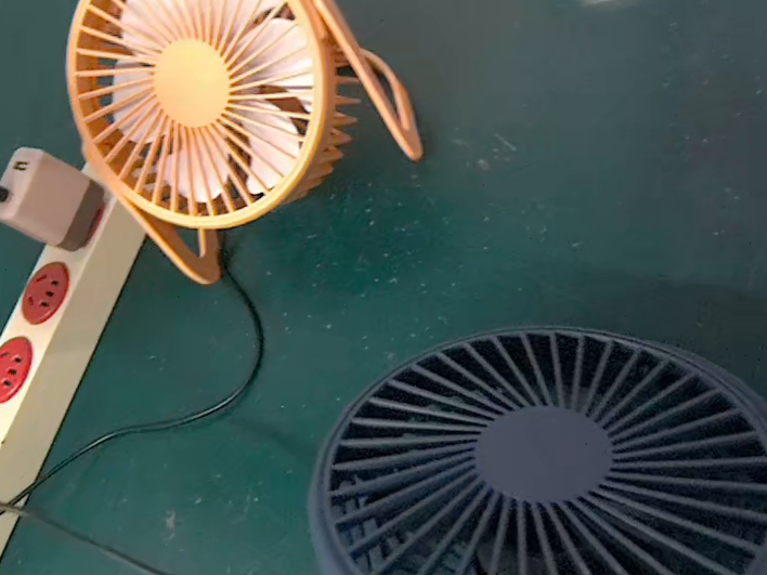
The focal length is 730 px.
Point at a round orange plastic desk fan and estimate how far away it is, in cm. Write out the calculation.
Location: (212, 60)
Endpoints: (106, 184), (333, 1)
Apparent size = sqrt((333 - 106)^2 + (184 - 1)^2) = 292 px
Real size ≈ 13.9 cm
Depth = focal length * real size / apparent size = 730 * 13.9 / 292 = 34.8 cm
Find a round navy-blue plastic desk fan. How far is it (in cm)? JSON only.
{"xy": [573, 528], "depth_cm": 18.4}
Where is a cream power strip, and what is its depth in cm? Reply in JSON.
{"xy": [24, 393], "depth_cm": 40.9}
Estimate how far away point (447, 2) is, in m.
0.43
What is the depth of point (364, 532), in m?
0.19
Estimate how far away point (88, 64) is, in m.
0.36
